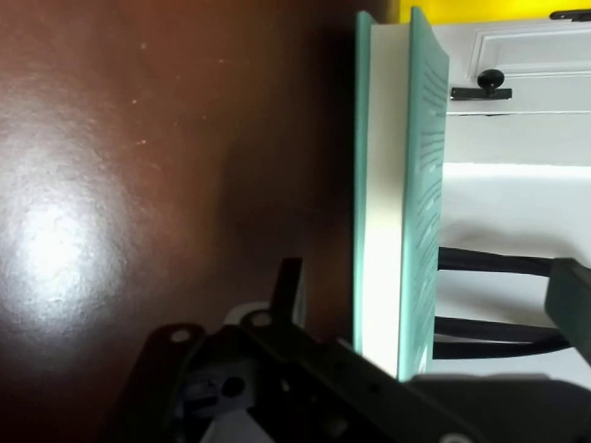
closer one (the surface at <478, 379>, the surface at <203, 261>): The surface at <478, 379>
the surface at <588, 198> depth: 31 inches
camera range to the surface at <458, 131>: 38 inches
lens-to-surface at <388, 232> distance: 8 inches
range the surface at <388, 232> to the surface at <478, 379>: 4 inches
